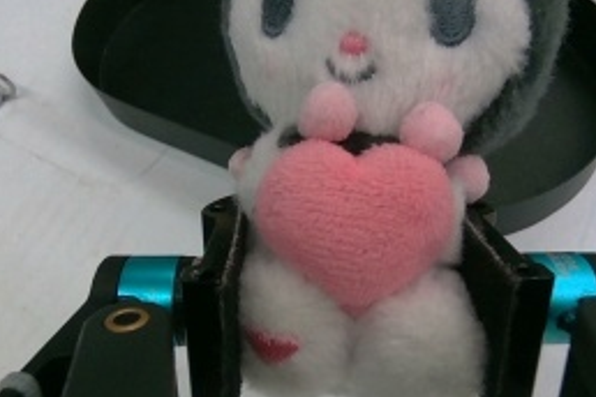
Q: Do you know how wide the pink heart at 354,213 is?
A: 3.0 centimeters.
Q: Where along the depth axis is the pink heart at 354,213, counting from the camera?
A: 7.5 centimeters.
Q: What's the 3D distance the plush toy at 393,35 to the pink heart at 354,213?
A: 2.7 centimeters.
